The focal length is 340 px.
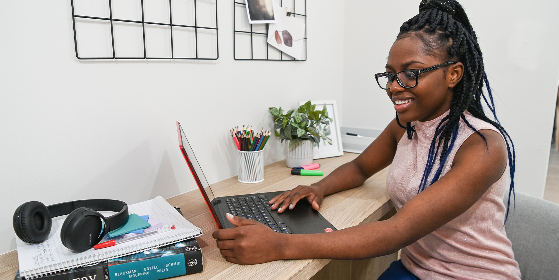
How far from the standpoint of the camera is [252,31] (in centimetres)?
124

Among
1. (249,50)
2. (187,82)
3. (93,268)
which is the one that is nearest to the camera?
(93,268)

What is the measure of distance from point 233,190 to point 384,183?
1.69ft

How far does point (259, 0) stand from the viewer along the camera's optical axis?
4.04ft

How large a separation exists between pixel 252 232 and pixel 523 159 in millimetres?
1261

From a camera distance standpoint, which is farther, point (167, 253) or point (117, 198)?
point (117, 198)

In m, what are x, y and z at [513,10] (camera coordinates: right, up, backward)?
(0.90, 0.49, -1.30)

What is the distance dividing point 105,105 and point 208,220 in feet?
1.30

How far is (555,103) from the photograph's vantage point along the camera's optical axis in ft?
4.16

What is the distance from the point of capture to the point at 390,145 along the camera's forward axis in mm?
1131

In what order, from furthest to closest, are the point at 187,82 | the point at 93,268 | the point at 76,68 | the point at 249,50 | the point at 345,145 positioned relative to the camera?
the point at 345,145 > the point at 249,50 > the point at 187,82 > the point at 76,68 > the point at 93,268

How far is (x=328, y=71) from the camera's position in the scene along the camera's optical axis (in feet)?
5.41

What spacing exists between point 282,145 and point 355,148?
359mm

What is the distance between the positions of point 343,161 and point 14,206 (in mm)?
1097

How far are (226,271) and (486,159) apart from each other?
0.60m

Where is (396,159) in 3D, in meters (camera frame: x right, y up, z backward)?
(0.35, -0.06, -1.01)

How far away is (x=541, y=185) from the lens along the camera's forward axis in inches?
53.2

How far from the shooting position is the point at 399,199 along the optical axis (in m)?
0.96

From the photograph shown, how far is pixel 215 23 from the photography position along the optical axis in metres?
1.11

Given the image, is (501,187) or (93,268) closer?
(93,268)

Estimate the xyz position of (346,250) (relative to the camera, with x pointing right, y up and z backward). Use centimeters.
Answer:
(13, -22, -68)

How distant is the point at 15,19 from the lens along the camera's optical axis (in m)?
0.71

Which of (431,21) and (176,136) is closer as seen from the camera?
(431,21)
